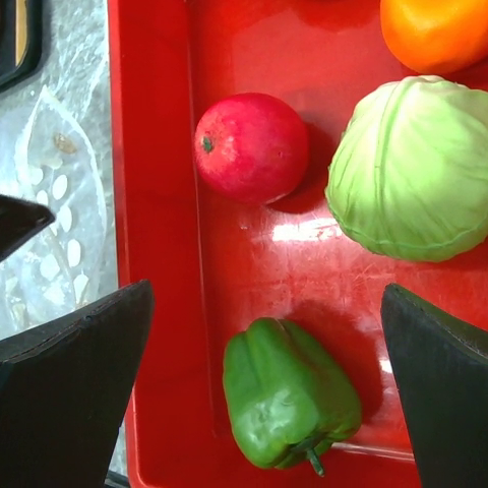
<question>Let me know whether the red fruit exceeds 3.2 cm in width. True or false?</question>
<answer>true</answer>
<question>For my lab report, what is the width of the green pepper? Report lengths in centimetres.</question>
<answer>9.3 cm</answer>
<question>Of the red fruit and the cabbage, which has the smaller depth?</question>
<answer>the cabbage</answer>
